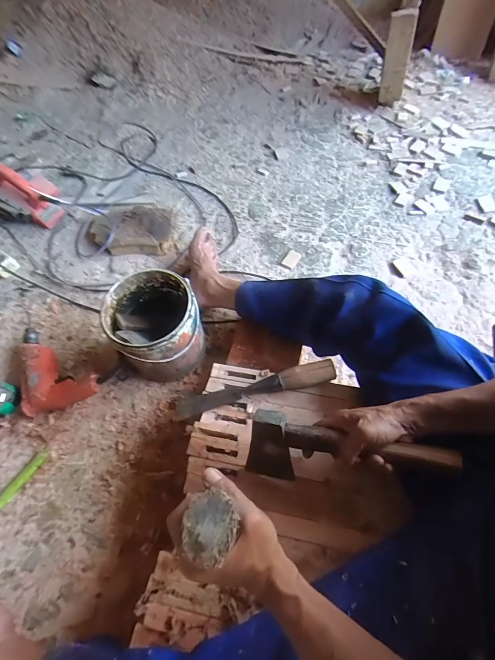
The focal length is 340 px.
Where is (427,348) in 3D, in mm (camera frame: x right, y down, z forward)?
(264, 27, 493)

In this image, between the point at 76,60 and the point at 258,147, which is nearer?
the point at 258,147

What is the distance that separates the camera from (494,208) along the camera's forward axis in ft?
3.29

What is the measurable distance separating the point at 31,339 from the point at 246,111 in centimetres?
113.1

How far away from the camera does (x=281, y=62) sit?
4.657 feet

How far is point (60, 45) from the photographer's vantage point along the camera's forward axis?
1376 millimetres

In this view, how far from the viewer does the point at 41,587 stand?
0.59 metres

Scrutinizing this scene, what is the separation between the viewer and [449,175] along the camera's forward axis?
1084 mm

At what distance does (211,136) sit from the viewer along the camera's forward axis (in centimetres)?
124.5

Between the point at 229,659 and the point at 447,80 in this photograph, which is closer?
the point at 229,659

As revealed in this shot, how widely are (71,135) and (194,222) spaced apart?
0.69 metres

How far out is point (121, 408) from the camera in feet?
2.45

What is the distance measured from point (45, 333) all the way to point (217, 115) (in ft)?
3.36

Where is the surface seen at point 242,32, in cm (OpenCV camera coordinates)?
(-2.2, -129.8, 147.3)

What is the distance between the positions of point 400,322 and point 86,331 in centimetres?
71.8

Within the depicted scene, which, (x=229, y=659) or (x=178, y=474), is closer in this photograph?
(x=229, y=659)

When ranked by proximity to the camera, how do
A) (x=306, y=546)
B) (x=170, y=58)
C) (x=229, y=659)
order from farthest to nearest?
(x=170, y=58)
(x=306, y=546)
(x=229, y=659)

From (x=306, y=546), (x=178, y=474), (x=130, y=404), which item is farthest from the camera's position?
(x=130, y=404)

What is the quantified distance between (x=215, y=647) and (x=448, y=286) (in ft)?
2.88

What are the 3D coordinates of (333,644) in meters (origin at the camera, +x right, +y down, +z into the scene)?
(0.075, 0.275, 0.295)

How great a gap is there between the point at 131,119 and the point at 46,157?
13.63 inches

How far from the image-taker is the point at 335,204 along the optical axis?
1.04 metres

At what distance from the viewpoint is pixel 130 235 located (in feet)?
3.17
